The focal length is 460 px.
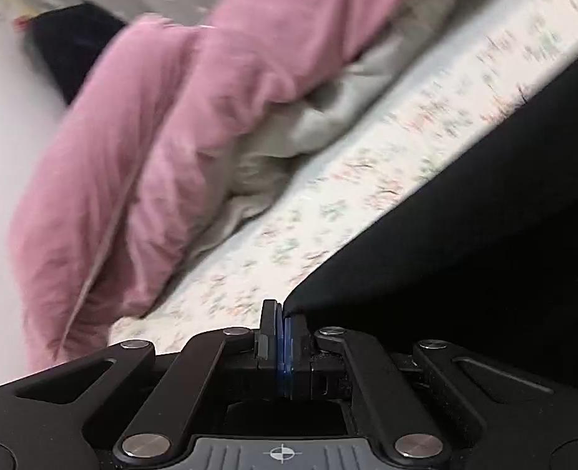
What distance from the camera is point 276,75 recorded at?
57.3 centimetres

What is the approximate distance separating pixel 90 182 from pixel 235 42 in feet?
1.114

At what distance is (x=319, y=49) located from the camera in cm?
54.7

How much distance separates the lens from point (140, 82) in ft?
2.237

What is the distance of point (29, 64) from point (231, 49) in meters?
1.884

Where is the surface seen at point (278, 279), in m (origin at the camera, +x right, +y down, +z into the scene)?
(-0.012, 0.049, 0.502)

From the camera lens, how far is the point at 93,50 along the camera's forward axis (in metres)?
1.948

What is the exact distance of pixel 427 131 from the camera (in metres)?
0.429

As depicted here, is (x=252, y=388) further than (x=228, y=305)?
No

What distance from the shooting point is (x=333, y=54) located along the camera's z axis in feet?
1.818

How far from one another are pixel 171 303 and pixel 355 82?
0.445m

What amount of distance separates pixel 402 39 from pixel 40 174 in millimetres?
703

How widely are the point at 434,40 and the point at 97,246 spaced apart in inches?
24.65

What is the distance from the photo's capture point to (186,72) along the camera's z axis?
66.0cm

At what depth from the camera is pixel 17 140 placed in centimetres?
179.9

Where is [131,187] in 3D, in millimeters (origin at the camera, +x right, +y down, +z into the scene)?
(-260, -76, 731)

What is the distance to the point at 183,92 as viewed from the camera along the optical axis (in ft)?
2.082

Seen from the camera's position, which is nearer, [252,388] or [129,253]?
[252,388]

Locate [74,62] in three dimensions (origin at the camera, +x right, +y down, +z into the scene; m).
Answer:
(-1.041, -0.817, 1.951)

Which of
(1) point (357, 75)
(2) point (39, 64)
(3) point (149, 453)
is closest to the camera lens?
(3) point (149, 453)

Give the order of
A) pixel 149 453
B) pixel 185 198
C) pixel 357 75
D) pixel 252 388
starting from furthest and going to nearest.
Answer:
pixel 185 198 → pixel 357 75 → pixel 252 388 → pixel 149 453

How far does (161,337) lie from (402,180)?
0.446 meters
